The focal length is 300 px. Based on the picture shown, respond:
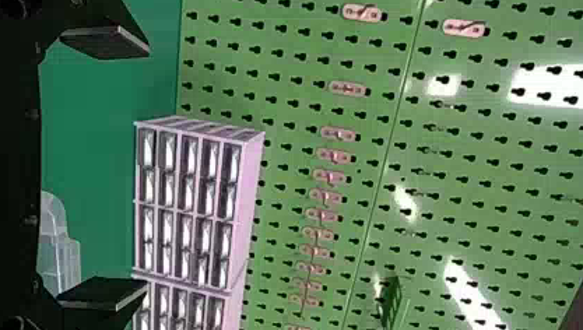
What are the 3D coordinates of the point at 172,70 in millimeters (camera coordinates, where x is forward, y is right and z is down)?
(666, -262, -208)

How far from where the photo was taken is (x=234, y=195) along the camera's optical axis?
0.578 m

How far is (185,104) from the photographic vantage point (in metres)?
0.705

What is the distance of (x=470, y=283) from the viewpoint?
733 mm

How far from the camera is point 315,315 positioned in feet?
2.623

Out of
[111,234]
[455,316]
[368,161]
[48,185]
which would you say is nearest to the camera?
[48,185]

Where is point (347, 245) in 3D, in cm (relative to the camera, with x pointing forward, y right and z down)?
(73.6, 13.7, 19.7)

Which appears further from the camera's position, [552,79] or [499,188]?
[499,188]

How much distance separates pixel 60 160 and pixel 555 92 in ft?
2.873

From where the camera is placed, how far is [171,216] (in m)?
0.608

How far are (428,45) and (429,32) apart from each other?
0.024m

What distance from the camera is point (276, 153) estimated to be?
2.306 feet

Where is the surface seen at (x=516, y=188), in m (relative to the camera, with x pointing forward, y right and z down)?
(0.646, 0.488, 0.050)

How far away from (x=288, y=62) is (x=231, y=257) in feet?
1.401

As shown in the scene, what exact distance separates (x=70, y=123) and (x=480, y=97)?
0.729m

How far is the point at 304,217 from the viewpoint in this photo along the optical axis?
734 mm

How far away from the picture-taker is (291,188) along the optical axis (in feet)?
2.359

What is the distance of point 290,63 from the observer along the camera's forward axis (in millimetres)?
649

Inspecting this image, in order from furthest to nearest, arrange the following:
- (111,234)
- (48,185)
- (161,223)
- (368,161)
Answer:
(368,161), (161,223), (111,234), (48,185)

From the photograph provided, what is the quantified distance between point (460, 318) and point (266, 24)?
0.854 metres

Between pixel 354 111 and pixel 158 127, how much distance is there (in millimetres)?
398

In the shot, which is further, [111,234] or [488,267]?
[488,267]

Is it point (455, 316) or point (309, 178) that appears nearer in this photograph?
point (309, 178)
